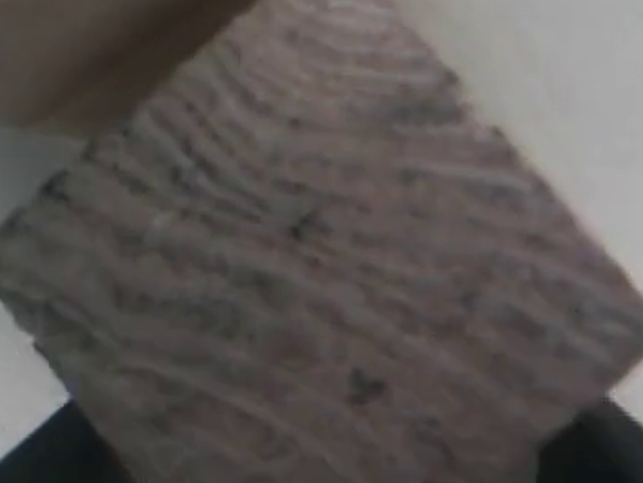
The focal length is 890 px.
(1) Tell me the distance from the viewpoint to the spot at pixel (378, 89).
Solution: 8.3 cm
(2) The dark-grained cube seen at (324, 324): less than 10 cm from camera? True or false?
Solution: true
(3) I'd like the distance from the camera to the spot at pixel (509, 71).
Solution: 13.1 cm
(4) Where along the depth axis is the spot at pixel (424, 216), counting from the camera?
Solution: 8.3 cm
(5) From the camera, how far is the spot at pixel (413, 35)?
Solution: 8.3 cm
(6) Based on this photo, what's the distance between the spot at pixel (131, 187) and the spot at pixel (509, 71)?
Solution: 6.7 cm
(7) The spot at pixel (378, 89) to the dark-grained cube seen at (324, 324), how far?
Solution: 2.3 cm
